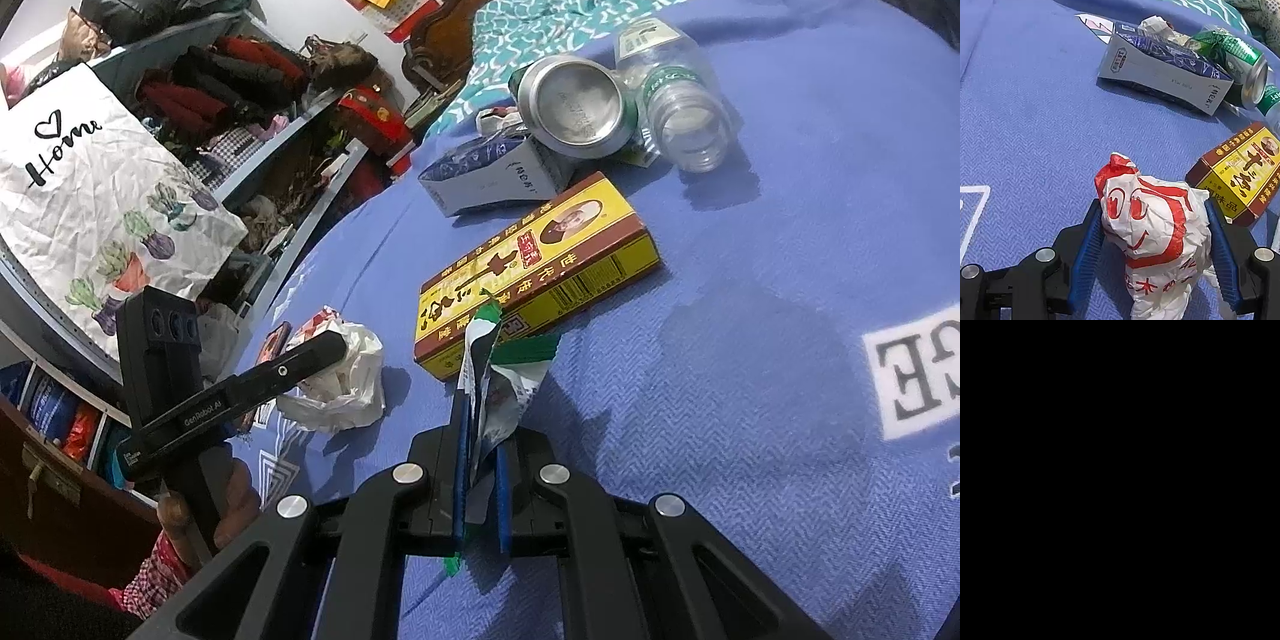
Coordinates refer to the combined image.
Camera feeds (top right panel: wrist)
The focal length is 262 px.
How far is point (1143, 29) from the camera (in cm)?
23.1
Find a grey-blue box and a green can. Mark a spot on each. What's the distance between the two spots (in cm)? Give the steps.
Grey-blue box: at (1162, 67), depth: about 22.3 cm
Green can: at (1239, 61), depth: about 24.2 cm
Offset across the image: about 7.9 cm
Depth offset = 24.2 - 22.3 = 1.9 cm
Distance = sqrt(offset across the image^2 + depth offset^2) = sqrt(7.9^2 + 1.9^2) = 8.1 cm
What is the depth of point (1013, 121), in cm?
16.0
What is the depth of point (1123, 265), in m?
0.13
